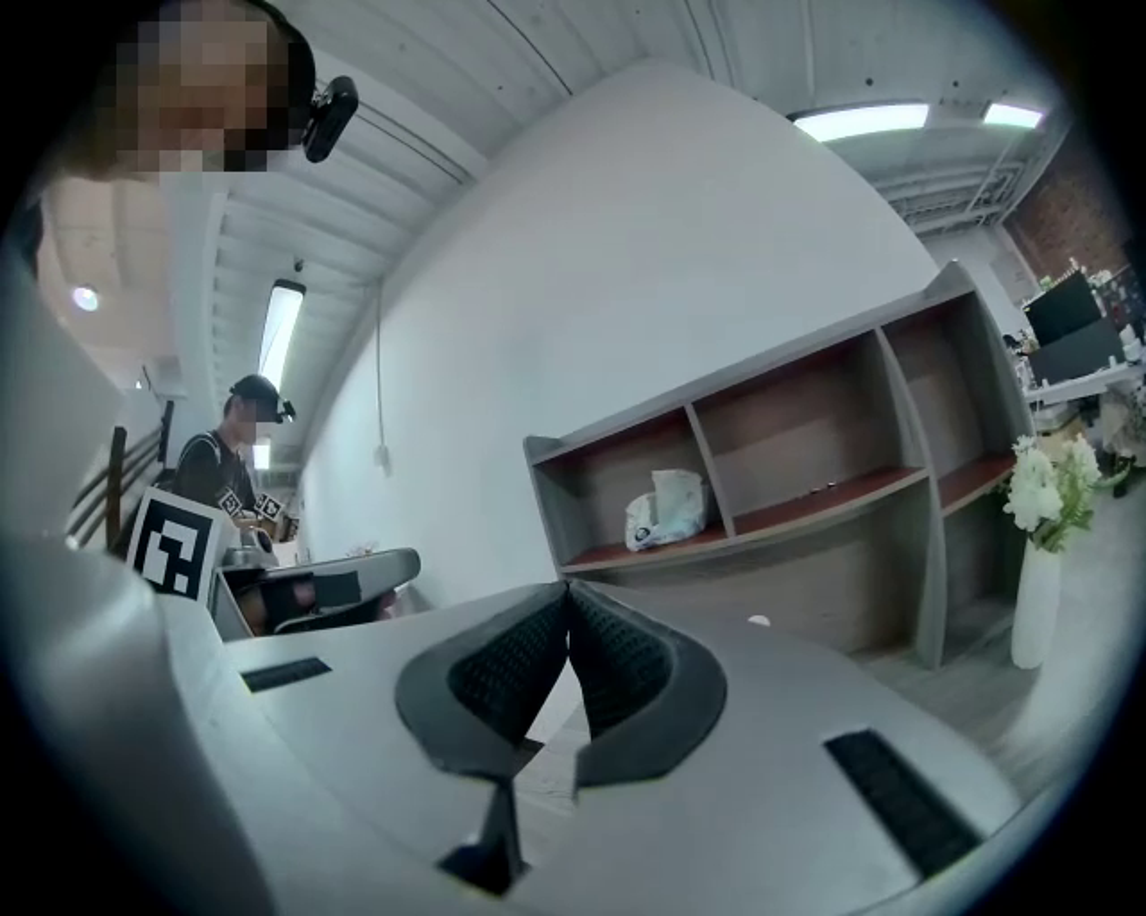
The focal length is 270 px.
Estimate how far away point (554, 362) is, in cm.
66.6
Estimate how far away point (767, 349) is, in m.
0.423
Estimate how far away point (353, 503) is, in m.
1.437
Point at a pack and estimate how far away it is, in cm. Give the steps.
Pixel: (667, 510)
Endpoints: (625, 510), (706, 510)
Span in the image = 706 - 625 = 81 px
Real span ~ 13.5 cm
Distance from the camera = focal length * real span / span in the image = 270 * 13.5 / 81 = 45.0 cm
